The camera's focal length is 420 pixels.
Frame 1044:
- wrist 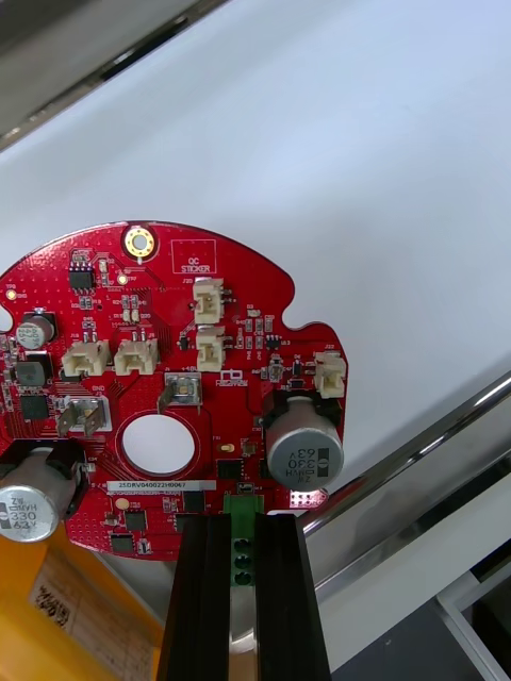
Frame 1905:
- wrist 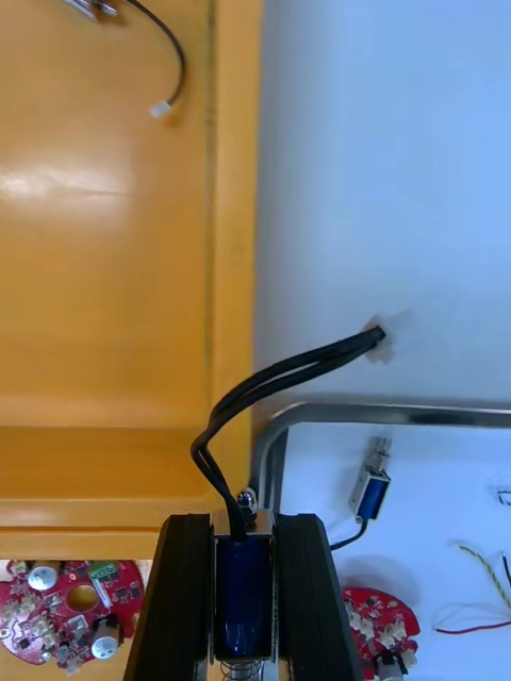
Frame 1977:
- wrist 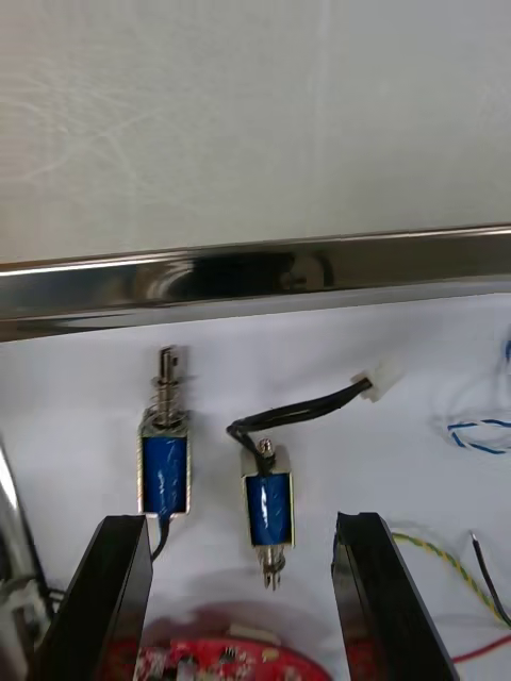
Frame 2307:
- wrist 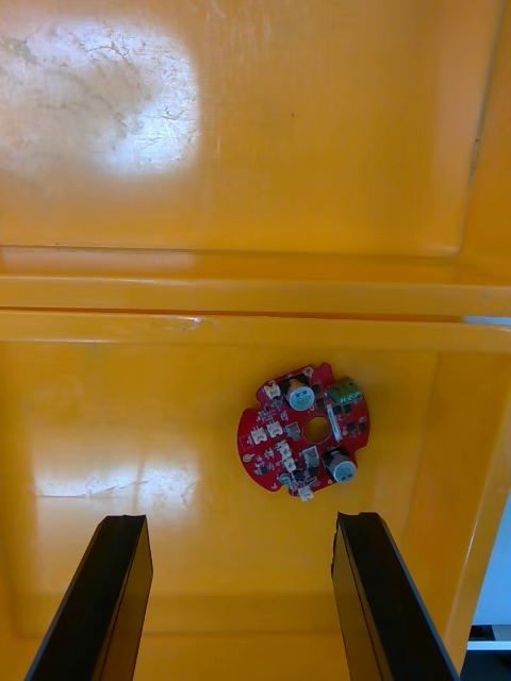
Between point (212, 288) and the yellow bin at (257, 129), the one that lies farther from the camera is the yellow bin at (257, 129).
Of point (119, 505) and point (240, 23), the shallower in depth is point (240, 23).
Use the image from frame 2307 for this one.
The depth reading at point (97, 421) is 27.6 centimetres.
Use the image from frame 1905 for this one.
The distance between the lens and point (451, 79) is 22.3 centimetres.
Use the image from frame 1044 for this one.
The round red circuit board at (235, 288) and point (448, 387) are 16.4 centimetres apart.
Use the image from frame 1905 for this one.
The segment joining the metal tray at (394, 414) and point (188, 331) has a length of 12.6 centimetres.
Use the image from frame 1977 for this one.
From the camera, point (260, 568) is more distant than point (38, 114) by 4.7 centimetres.
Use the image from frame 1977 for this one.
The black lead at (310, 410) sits 13.6 centimetres from the camera.
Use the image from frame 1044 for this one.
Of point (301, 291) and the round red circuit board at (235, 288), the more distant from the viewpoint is point (301, 291).
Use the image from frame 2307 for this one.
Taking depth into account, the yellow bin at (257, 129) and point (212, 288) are 10.2 centimetres apart.
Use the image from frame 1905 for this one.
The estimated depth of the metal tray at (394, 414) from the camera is 23.7 centimetres.
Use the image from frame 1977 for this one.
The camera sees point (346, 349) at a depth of 13.1 centimetres.
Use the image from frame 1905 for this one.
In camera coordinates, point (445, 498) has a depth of 27.2 centimetres.
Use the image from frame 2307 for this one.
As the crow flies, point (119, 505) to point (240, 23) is 30.8 centimetres.
